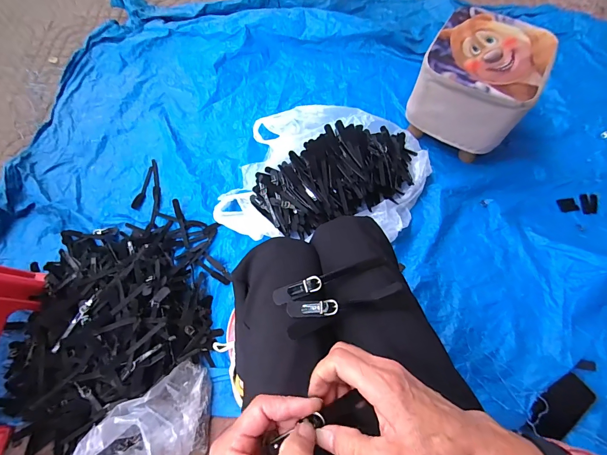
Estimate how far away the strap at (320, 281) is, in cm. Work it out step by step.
Endpoints: (273, 301), (383, 258)
Actual span ≈ 13.8 cm
Span in the image = √((383 - 273)² + (301 - 258)²) = 118 px
Focal length ≈ 330 px
Depth = focal length × actual span / span in the image = 330 × 13.8 / 118 = 38.6 cm
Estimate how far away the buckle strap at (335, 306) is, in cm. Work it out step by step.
Endpoints: (286, 310), (401, 290)
Actual span ≈ 13.5 cm
Span in the image = √((401 - 286)² + (310 - 290)²) = 117 px
Depth = focal length × actual span / span in the image = 330 × 13.5 / 117 = 38.1 cm
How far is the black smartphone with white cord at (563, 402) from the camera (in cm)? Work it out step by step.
Endpoints: (577, 375), (525, 433)
Actual span ≈ 15.8 cm
Span in the image = √((577 - 525)² + (433 - 375)²) = 78 px
Depth = focal length × actual span / span in the image = 330 × 15.8 / 78 = 66.8 cm
